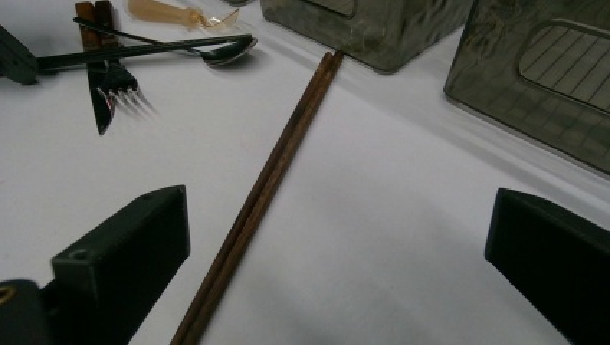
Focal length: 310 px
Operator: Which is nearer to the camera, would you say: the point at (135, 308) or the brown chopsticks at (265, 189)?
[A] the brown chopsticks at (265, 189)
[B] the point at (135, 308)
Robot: B
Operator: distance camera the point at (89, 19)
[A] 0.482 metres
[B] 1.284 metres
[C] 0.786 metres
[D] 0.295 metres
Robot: D
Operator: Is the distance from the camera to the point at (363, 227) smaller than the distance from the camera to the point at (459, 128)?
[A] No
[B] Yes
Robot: B
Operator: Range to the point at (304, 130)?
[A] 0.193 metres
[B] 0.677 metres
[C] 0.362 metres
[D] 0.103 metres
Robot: A
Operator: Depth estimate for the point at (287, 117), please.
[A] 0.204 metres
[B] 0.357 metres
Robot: A
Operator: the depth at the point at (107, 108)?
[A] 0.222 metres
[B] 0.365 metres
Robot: A
